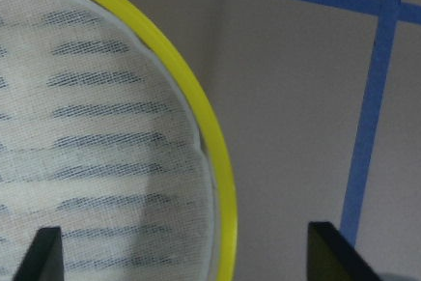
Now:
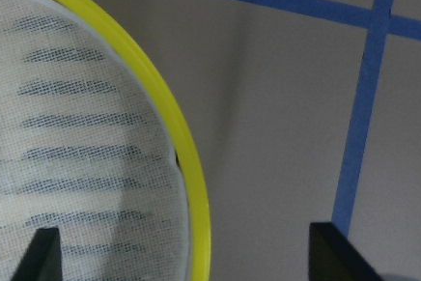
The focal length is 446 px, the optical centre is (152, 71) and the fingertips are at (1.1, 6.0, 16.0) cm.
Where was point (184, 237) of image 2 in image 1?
[209, 217]
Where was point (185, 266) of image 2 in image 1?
[211, 244]
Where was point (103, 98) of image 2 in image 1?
[129, 88]
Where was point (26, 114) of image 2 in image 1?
[56, 104]
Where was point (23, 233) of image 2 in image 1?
[56, 217]
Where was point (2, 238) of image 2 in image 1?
[36, 223]
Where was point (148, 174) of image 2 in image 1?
[172, 159]
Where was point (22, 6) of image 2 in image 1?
[50, 1]
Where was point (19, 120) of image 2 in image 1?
[50, 110]
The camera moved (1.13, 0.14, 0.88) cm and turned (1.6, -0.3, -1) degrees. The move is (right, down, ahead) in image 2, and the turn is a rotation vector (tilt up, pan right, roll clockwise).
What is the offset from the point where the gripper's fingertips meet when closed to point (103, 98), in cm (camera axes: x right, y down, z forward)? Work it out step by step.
Same point in image 1: (129, 88)
Lens distortion: small
Without the rotation = (129, 88) rotated by (-1.6, 0.3, 1) degrees = (131, 100)
Parallax in x = 131 − 103 = 28 px
Pixels from centre = 131 − 152 = -21 px
Depth = (focal length × move right − pixels from centre × move ahead) ÷ parallax = (446 × 1.13 − (-21) × 0.88) ÷ 28 = (503.98 − (-18.48)) ÷ 28 = 522.46 ÷ 28 = 18.7 cm
Right of the camera = (x − centre x) × depth ÷ focal length = (103 − 152) × 18.7 ÷ 446 = -2.1 cm
Down from the camera = (y − centre y) × depth ÷ focal length = (98 − 71) × 18.7 ÷ 446 = 1.1 cm
Offset = (right, down, depth) − fingertips = (-2.1, 1.1, 18.7) − (1.1, 6.0, 16.0) = (-3.2, -4.9, 2.7) cm
Between the fingers? no
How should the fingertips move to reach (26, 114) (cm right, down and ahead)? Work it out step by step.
Same point in image 1: (56, 104)
Lens distortion: small
Without the rotation = (56, 104) rotated by (-1.6, 0.3, 1) degrees = (58, 115)
Parallax in x = 58 − 26 = 32 px
Pixels from centre = 58 − 152 = -94 px
Depth = (focal length × move right − pixels from centre × move ahead) ÷ parallax = (446 × 1.13 − (-94) × 0.88) ÷ 32 = (503.98 − (-82.72)) ÷ 32 = 586.7 ÷ 32 = 18.3 cm
Right of the camera = (x − centre x) × depth ÷ focal length = (26 − 152) × 18.3 ÷ 446 = -5.2 cm
Down from the camera = (y − centre y) × depth ÷ focal length = (114 − 71) × 18.3 ÷ 446 = 1.8 cm
Offset = (right, down, depth) − fingertips = (-5.2, 1.8, 18.3) − (1.1, 6.0, 16.0) = (-6.3, -4.2, 2.3) cm
Between the fingers? no
